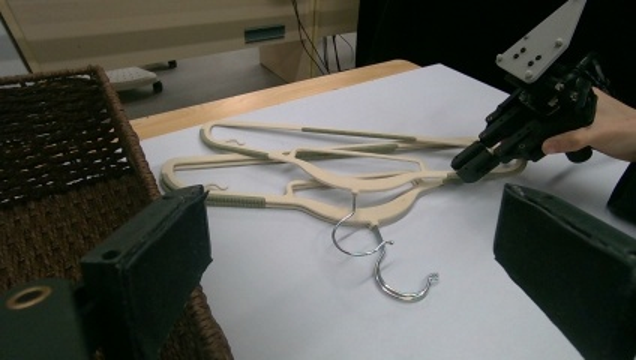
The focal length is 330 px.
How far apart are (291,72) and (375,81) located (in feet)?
4.66

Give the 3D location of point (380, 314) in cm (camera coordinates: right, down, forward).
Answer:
(4.8, 10.5, 25.4)

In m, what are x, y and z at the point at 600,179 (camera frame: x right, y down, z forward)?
(0.354, -0.001, 0.404)

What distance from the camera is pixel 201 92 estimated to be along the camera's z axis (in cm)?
181.8

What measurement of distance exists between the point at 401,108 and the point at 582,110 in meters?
0.26

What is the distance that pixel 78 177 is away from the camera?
0.33 m

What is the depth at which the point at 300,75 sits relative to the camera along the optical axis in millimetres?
1855

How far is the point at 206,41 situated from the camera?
1.39 meters

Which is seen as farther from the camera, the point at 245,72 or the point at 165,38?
the point at 245,72

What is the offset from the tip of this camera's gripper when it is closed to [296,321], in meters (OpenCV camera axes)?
(-0.026, 0.099, 0.131)

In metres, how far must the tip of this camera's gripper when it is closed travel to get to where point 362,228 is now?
0.21

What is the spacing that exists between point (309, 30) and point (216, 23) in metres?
0.48

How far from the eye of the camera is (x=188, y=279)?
0.08m

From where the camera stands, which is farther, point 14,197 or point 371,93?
point 371,93

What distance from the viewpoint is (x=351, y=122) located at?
477mm

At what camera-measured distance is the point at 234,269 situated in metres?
0.28

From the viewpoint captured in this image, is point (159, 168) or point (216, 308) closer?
point (216, 308)

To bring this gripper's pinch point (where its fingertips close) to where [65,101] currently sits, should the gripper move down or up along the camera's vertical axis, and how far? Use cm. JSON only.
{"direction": "up", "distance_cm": 7.8}

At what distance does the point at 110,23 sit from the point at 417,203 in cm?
132.1

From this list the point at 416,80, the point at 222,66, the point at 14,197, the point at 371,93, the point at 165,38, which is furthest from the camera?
the point at 222,66

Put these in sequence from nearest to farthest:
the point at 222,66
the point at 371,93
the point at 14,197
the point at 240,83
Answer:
1. the point at 14,197
2. the point at 371,93
3. the point at 240,83
4. the point at 222,66

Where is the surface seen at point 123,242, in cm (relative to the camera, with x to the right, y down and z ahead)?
(-3.8, 1.2, 6.4)

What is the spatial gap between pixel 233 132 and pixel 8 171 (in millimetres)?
227

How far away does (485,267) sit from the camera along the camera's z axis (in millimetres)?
293

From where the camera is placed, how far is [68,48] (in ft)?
3.72

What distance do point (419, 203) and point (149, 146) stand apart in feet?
1.08

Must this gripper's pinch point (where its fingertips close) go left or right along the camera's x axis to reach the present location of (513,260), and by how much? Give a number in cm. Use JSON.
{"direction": "right", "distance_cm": 4.5}
